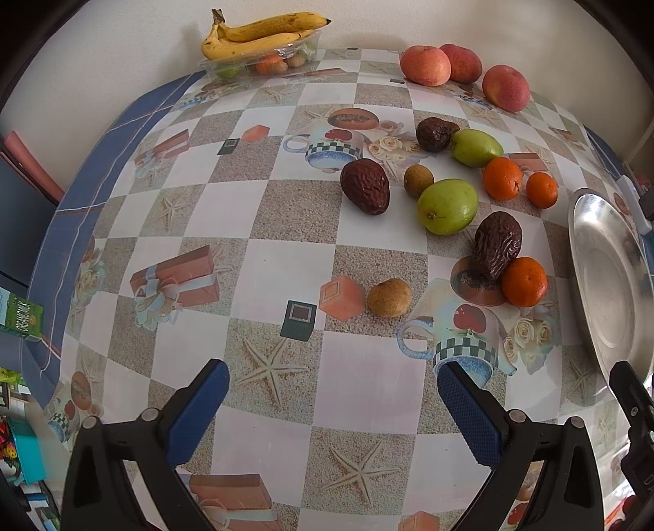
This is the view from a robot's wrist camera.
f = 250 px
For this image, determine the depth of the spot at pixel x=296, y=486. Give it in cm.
Roughly 12.6 centimeters.
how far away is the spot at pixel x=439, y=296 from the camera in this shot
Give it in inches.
6.4 inches from the camera.
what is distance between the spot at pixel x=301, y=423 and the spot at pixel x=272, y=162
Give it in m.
It comes to 0.218 meters.
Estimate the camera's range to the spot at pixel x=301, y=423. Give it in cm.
About 14.1 centimeters.
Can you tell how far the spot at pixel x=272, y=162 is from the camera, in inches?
Roughly 8.3 inches from the viewpoint.
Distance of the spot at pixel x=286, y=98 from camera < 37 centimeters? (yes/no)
Yes.
